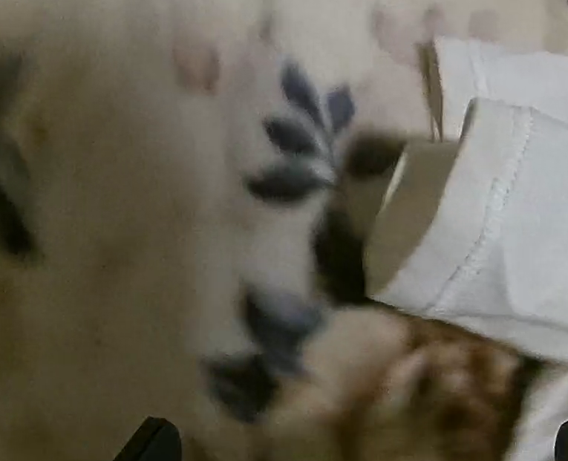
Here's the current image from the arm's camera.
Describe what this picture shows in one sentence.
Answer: A white piece of cloth with a stitched edge lies on a soft cream fabric printed with dark leaves and brown patches, with dark gripper tips at the bottom edge.
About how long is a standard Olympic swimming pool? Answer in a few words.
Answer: 50 metres
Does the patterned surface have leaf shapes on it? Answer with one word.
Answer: Yes
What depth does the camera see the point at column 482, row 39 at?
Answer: 15.3 centimeters
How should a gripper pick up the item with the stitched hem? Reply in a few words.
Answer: Pinch a raised edge gently
